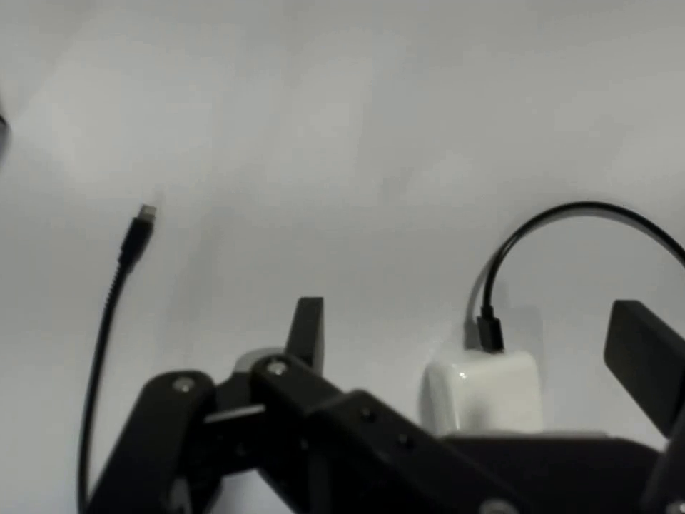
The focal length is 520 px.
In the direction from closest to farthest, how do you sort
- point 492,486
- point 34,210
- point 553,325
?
point 492,486 < point 34,210 < point 553,325

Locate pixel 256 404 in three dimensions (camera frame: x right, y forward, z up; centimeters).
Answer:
(-1.8, 11.1, -3.1)

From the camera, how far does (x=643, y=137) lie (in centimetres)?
27.2

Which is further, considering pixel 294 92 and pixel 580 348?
pixel 580 348

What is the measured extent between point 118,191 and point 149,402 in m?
0.147

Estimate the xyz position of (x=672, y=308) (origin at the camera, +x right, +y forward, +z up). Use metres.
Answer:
(0.180, 0.275, -0.028)

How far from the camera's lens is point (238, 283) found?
236 millimetres

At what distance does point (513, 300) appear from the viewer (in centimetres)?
25.9

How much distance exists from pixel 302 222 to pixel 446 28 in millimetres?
117

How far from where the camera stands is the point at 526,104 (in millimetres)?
260

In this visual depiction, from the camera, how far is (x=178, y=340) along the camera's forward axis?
231 millimetres

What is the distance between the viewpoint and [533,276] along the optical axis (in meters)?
0.261

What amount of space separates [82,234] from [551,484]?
20.6 centimetres

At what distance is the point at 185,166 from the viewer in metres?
0.231

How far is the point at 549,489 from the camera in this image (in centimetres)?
8.1

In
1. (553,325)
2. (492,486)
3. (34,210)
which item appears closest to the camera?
(492,486)

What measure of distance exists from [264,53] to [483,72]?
106mm

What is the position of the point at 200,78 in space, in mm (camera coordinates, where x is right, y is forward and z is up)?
(-61, 231, 77)

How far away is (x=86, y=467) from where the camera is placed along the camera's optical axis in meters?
0.225

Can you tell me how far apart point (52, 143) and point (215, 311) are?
0.311 ft

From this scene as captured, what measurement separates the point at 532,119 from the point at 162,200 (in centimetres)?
18.2

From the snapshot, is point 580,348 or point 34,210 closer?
point 34,210

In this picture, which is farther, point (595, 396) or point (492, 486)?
point (595, 396)
